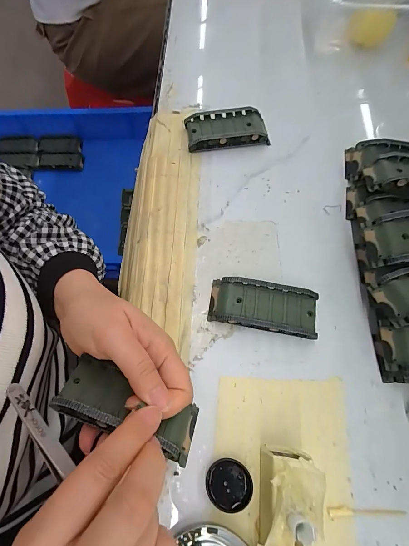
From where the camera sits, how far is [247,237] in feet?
1.032

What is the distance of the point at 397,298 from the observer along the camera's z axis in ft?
0.861

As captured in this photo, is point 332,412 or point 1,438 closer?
point 1,438

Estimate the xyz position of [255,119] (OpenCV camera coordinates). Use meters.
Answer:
(0.056, -0.183, 0.363)

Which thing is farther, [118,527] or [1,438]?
[1,438]

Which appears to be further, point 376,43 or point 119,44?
point 119,44

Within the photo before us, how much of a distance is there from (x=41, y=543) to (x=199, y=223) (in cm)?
27.3

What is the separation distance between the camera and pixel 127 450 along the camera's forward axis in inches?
5.24

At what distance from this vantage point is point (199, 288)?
0.940ft

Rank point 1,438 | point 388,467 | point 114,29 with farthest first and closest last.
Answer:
1. point 114,29
2. point 388,467
3. point 1,438

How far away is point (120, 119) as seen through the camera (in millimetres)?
611

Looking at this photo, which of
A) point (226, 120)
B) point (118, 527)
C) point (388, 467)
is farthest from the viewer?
point (226, 120)

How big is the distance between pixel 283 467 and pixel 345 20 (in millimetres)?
509

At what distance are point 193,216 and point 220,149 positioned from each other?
0.100 m

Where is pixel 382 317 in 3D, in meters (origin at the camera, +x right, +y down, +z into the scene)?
(0.152, 0.041, 0.272)

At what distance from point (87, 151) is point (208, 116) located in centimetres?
42.2

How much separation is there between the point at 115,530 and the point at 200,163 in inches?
13.23

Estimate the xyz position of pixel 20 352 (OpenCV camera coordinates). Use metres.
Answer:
(-0.129, 0.056, 0.179)

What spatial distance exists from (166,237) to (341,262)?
7.06 inches

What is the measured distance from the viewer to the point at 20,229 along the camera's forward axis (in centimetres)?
25.9

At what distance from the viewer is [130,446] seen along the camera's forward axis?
13.5 cm

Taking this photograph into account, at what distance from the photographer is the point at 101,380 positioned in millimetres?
194

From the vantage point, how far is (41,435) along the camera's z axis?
0.457 ft
